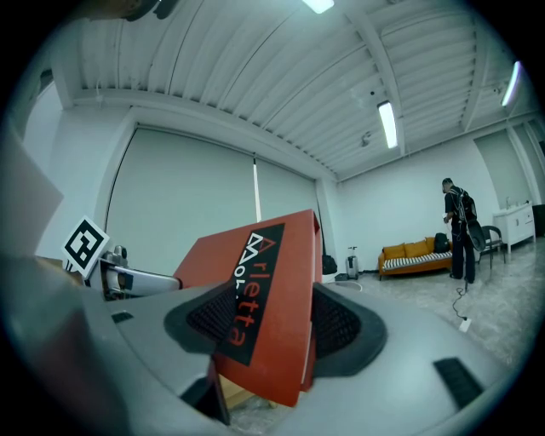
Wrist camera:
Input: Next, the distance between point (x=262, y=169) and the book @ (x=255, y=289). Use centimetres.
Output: The distance separating point (x=262, y=169) and the book @ (x=255, y=289) is roughly 212 centimetres.
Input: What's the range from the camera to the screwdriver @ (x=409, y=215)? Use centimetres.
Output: The camera can't see the screwdriver from here.
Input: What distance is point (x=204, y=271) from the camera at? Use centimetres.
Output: The scene depth at point (x=204, y=271) is 13 centimetres.
